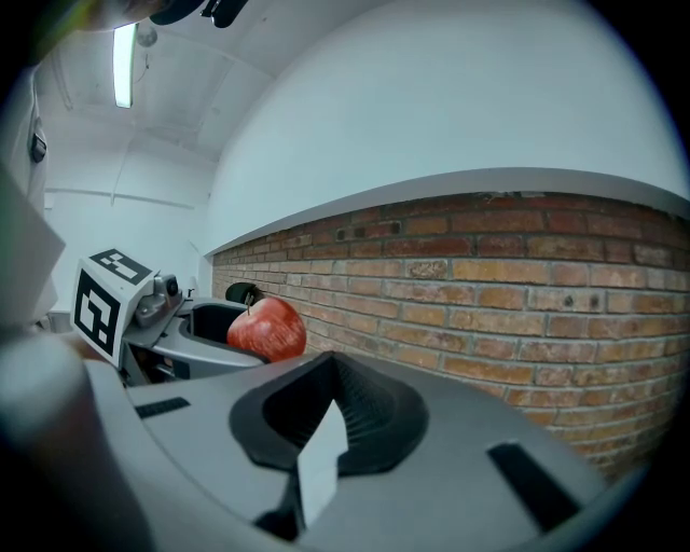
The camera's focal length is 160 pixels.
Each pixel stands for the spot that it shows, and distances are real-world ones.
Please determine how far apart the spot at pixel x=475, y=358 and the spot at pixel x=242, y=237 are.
Roughly 111.0 centimeters
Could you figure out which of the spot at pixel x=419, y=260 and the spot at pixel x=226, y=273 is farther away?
The spot at pixel x=226, y=273
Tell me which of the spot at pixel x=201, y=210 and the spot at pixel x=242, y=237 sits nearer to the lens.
The spot at pixel x=242, y=237
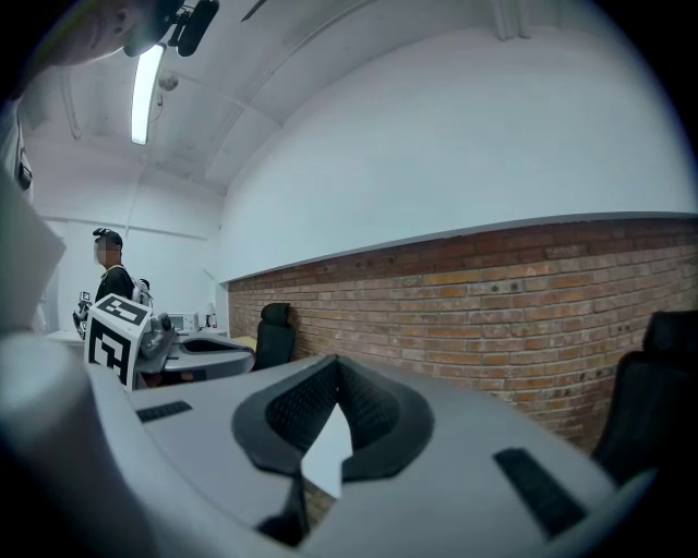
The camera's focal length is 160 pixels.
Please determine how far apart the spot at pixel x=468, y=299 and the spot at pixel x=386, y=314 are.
Roughly 37.5 centimeters
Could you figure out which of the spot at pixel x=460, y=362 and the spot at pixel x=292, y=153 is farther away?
The spot at pixel x=292, y=153
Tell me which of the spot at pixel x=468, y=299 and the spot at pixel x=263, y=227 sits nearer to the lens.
The spot at pixel x=468, y=299
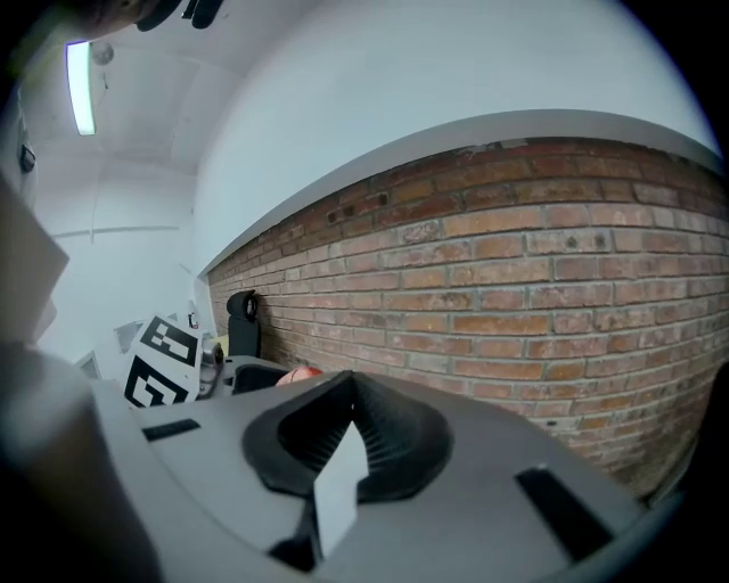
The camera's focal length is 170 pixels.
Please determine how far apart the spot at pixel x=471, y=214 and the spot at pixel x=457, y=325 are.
Roughly 25.9 centimeters
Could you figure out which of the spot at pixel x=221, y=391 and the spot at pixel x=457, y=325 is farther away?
The spot at pixel x=457, y=325
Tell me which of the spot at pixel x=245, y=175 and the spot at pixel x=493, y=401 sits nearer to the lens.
The spot at pixel x=493, y=401
